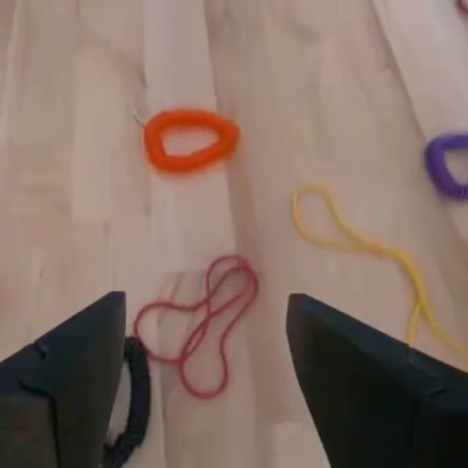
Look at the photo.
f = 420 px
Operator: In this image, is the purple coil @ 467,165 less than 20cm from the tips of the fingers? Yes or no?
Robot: no
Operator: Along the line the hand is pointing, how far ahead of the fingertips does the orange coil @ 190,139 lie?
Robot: 6.9in
